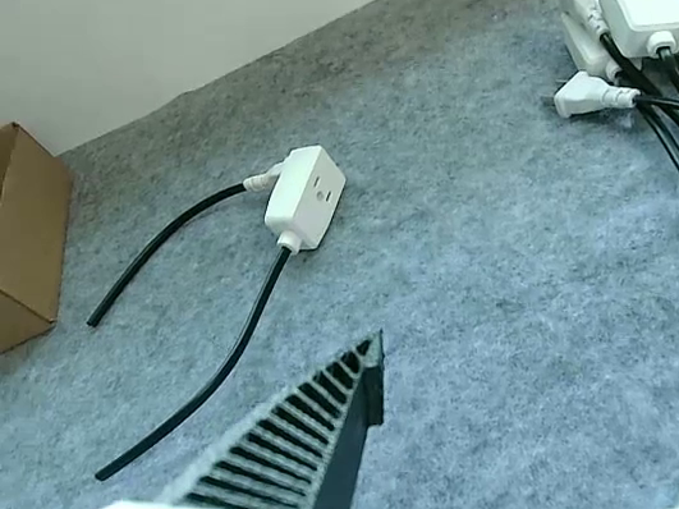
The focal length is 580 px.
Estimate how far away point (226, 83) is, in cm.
51.0
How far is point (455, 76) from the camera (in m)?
0.395
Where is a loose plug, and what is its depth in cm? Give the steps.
Position in the image: (581, 93)
Edge pixels: (554, 96), (624, 87)
Apparent size = √((624 − 554)² + (96 − 87)²) = 71 px
True size ≈ 4.0 cm
Depth = focal length × true size ÷ apparent size = 580 × 4.0 ÷ 71 = 32.7 cm
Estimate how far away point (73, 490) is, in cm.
28.8
